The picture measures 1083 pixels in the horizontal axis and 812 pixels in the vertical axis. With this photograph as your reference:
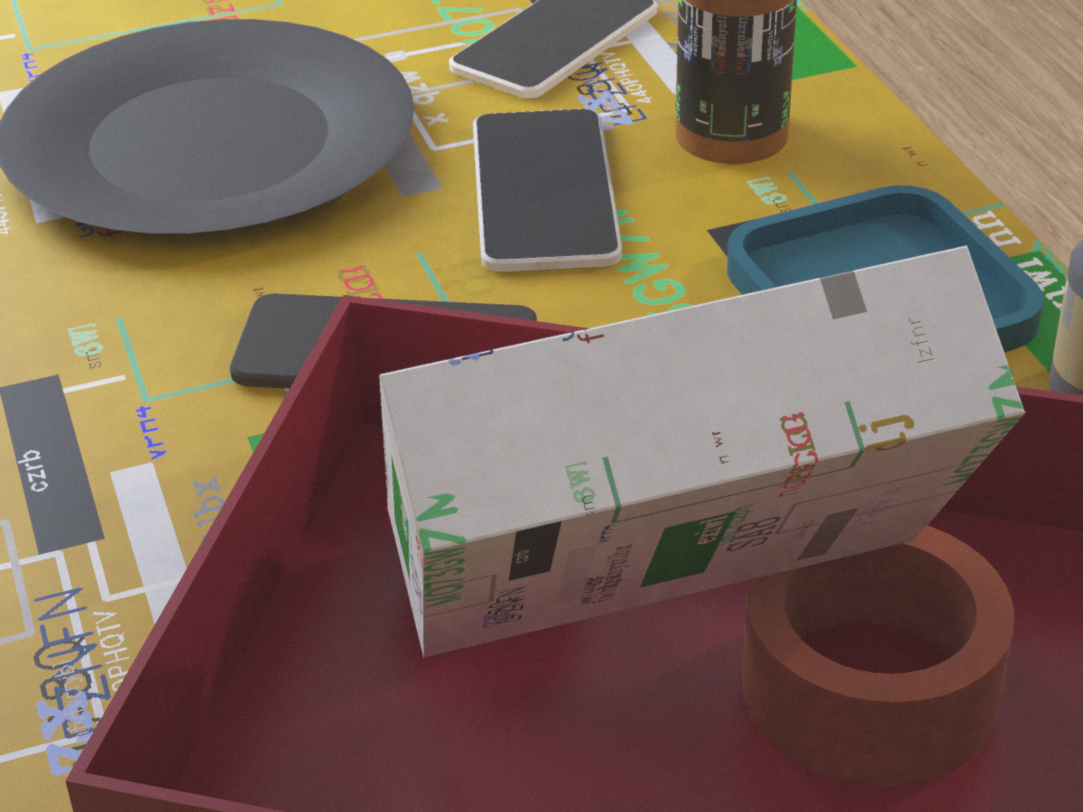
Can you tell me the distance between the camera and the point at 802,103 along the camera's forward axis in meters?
1.203

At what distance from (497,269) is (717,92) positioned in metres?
0.169

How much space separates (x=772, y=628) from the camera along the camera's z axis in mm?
788

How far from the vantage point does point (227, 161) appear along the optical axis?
1158mm

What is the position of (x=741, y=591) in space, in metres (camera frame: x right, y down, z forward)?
(0.087, 0.081, 0.874)

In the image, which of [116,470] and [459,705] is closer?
[459,705]

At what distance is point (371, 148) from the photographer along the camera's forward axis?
114.7cm

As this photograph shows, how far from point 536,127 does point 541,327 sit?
294mm

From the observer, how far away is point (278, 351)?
3.306 feet

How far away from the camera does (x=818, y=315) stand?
675 millimetres

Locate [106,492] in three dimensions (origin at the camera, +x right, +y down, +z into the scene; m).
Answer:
(-0.203, 0.040, 0.939)

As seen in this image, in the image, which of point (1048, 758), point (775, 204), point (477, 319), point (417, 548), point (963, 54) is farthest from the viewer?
point (963, 54)

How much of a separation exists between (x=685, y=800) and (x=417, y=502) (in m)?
0.208

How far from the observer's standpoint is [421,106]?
1.210m

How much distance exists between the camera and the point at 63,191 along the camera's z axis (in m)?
1.119

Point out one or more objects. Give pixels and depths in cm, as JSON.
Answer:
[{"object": "phone", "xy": [544, 191], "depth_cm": 111.8}]

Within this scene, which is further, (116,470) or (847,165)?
(847,165)

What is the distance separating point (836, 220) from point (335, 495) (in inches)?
13.10
